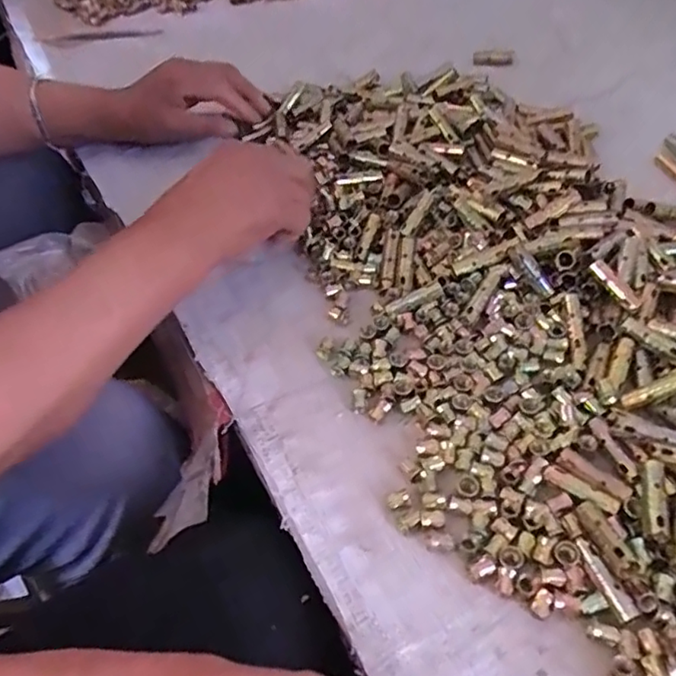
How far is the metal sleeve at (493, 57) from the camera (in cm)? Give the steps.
Endpoints: (472, 57), (514, 59)
Real size: about 4.5 cm
Apparent size = sqrt((514 - 472)^2 + (59 - 57)^2) = 42 px
Focal length: about 600 px
Depth = focal length * real size / apparent size = 600 * 4.5 / 42 = 64.3 cm
